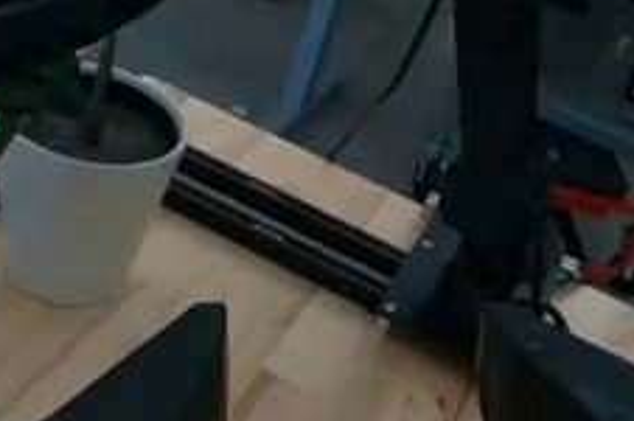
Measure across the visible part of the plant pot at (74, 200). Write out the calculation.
Real size ≈ 17.4 cm
Edges: (31, 294), (126, 75)
Size in pixels = √((126 − 31)² + (294 − 75)²) = 239 px
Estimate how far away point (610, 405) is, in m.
0.078
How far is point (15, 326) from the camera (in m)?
0.631
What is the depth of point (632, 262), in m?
2.515
